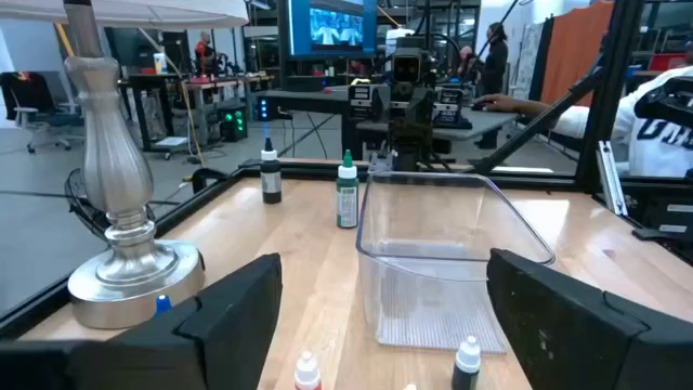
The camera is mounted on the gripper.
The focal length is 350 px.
Q1. Less than 300 mm between the lens and pixel (x=419, y=42)?
A1. No.

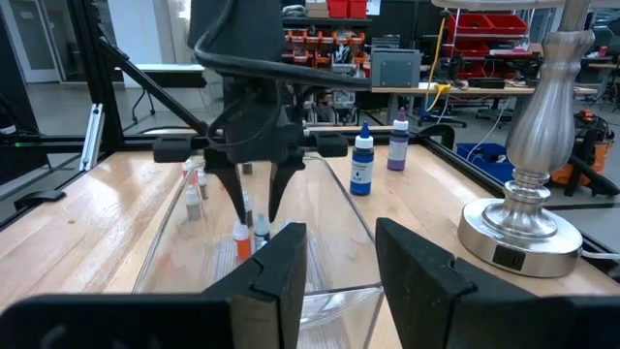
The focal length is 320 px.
Q2. Less than 5000 mm between the lens and pixel (x=399, y=28)?
A2. Yes.

